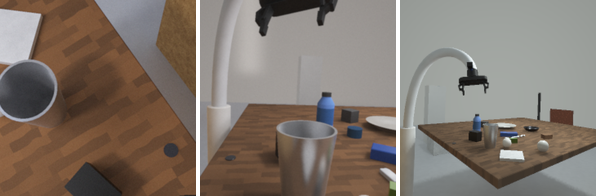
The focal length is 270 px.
1. Which is farther from the spot the photo was taken from, the tile at <8, 36> or the block at <93, 190>? Use a full sentence.
Of the tile at <8, 36> and the block at <93, 190>, the camera is farther from the tile.
2. Which is farther from the spot the photo was taken from, the cup at <30, 94> or the spot at <166, 67>? Use a full sentence.
Of the cup at <30, 94> and the spot at <166, 67>, the camera is farther from the spot at <166, 67>.
3. Distance from the coin at <170, 150> to the block at <93, 190>? Measure in cm. Use a full sentence.
The estimated distance from the coin at <170, 150> to the block at <93, 190> is 12.3 centimetres.
